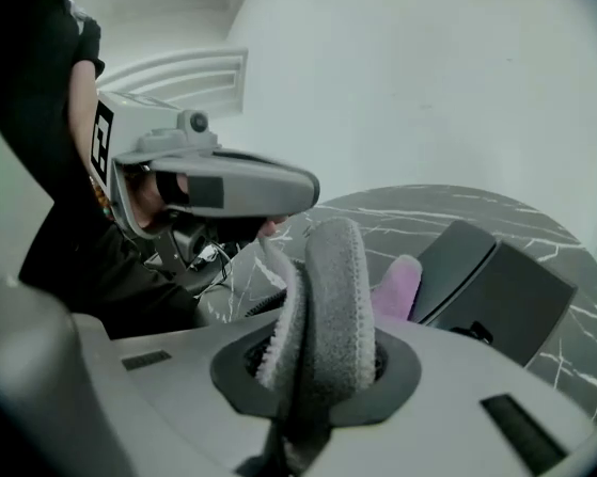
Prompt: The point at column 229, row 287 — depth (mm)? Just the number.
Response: 331

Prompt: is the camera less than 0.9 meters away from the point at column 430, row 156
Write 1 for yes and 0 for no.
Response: 1

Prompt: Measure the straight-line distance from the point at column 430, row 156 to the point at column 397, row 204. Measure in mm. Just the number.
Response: 352

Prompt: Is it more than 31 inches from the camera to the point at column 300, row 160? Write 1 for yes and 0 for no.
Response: 1

